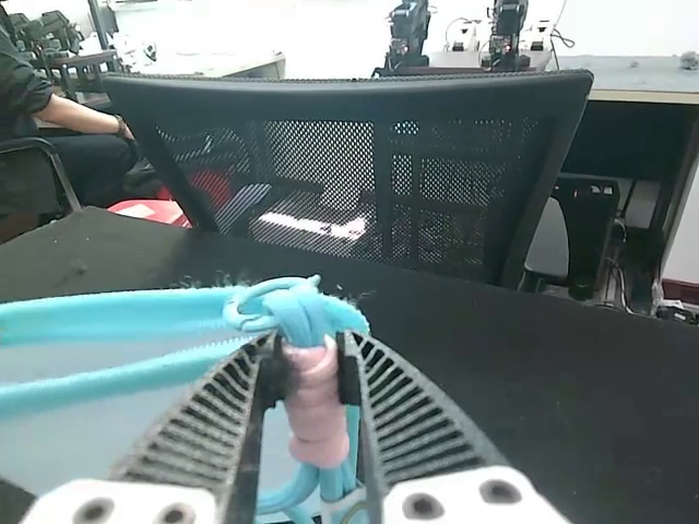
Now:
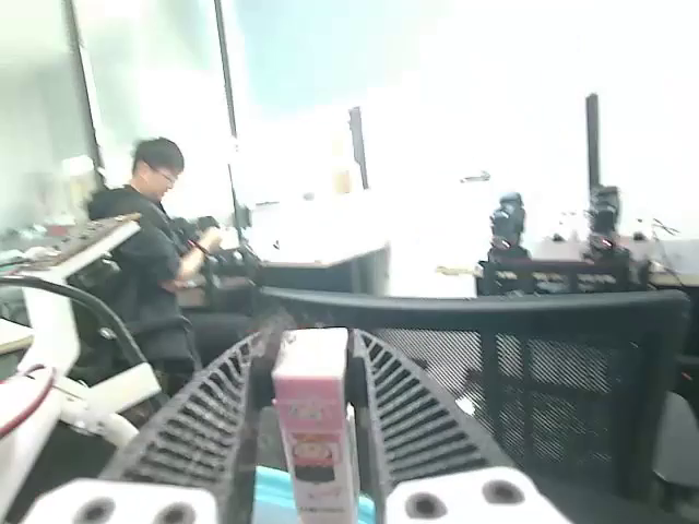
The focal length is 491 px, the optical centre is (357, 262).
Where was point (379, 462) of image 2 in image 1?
on the gripper
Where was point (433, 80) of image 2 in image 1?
out of view
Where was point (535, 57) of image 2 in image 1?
out of view
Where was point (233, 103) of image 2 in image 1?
out of view
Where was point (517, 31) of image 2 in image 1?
out of view
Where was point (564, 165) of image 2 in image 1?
out of view
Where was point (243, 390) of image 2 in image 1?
on the gripper
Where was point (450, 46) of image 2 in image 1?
out of view
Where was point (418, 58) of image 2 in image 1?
out of view
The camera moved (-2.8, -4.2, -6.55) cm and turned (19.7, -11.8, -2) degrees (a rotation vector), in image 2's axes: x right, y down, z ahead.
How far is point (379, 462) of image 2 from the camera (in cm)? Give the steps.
Same point in image 1: it moves with the camera, so can't triangulate
Estimated depth: about 8.8 cm
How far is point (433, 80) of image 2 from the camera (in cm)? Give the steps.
Same point in image 1: out of view, so can't triangulate
Estimated depth: about 188.3 cm
